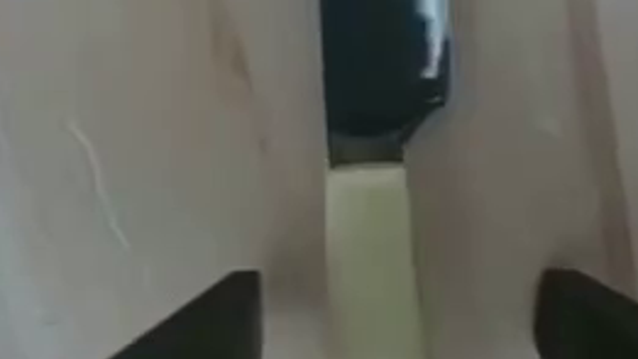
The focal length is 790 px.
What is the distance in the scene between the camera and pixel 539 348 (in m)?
0.10

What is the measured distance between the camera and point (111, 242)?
0.10 m

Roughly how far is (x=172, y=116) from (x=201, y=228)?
0.56 inches

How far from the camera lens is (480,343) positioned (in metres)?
0.10

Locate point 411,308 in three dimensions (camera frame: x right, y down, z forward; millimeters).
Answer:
(11, 15, 93)

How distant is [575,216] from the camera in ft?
0.30

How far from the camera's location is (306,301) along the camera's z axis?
9.7 centimetres

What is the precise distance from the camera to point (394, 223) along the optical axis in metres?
0.09

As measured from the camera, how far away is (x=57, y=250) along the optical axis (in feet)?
0.33

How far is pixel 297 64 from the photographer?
0.09 meters

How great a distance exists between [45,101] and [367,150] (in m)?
0.04

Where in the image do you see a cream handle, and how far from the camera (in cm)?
[375, 333], 9.4 cm

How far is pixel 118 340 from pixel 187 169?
2.6 cm

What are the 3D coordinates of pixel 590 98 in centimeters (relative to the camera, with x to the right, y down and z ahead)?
(2.9, -0.9, 8.6)

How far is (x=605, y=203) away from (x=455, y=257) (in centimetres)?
1.8
